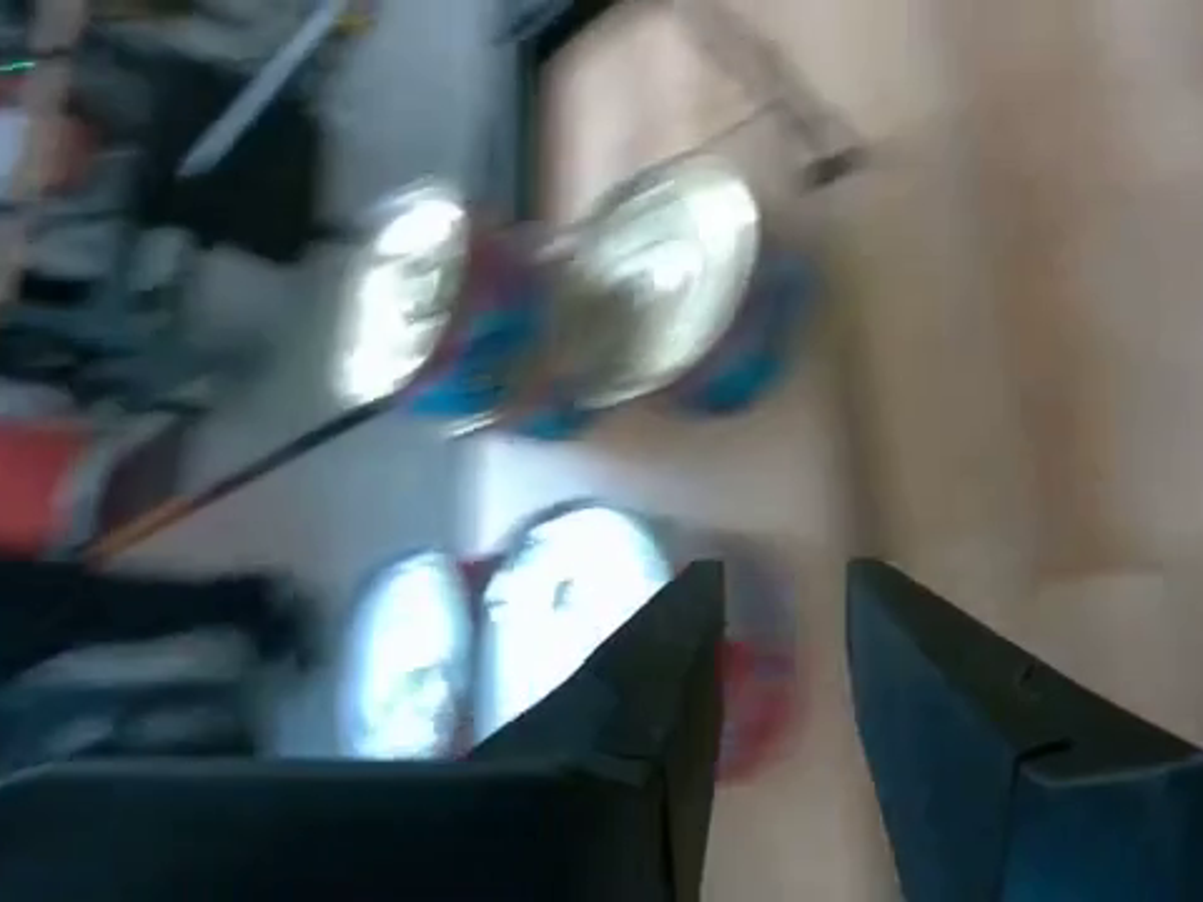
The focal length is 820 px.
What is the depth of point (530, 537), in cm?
25.0
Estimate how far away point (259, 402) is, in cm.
294.6
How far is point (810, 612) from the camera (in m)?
0.250
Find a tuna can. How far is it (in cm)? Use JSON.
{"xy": [444, 286], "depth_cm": 27.7}
